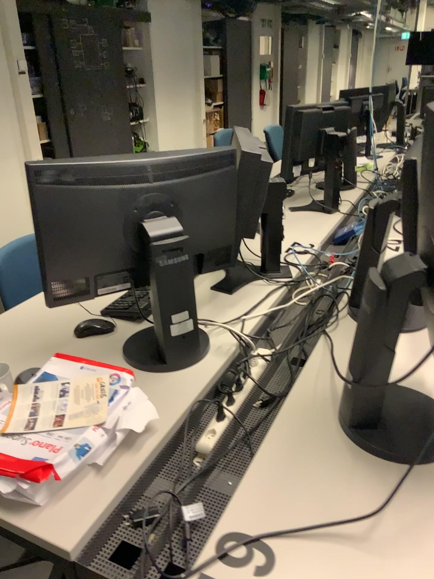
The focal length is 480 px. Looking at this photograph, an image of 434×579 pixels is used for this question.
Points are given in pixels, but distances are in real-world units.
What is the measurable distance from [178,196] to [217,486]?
0.69 m

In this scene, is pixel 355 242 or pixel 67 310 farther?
pixel 355 242

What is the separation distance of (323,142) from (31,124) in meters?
2.78

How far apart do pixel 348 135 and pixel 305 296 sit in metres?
1.15

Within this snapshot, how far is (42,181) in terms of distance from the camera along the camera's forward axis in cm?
107

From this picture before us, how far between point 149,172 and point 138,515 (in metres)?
0.77

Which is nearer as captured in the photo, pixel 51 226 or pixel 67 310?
pixel 51 226

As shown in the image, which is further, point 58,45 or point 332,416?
point 58,45

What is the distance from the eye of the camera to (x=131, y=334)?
1.44 meters

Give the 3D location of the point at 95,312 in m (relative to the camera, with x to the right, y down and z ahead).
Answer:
(-0.39, 0.09, 1.53)

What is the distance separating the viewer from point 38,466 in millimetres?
883

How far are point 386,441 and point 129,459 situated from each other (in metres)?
0.52

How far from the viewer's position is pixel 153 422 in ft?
3.48

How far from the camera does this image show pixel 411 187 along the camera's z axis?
1044mm

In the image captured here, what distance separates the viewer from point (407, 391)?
111 centimetres

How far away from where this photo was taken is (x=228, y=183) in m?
1.32

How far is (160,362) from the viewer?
125cm

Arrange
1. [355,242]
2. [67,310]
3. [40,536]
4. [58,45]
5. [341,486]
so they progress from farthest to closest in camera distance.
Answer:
[58,45] > [355,242] > [67,310] > [341,486] > [40,536]

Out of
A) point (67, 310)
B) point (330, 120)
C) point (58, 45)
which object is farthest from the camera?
point (58, 45)

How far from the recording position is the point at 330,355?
4.24ft

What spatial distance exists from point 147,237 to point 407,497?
772 mm

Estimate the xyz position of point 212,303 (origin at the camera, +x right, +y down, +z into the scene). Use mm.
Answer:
(-12, 66, 1595)

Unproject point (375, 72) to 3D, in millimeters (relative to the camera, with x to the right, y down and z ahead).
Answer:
(989, -1309, 2980)
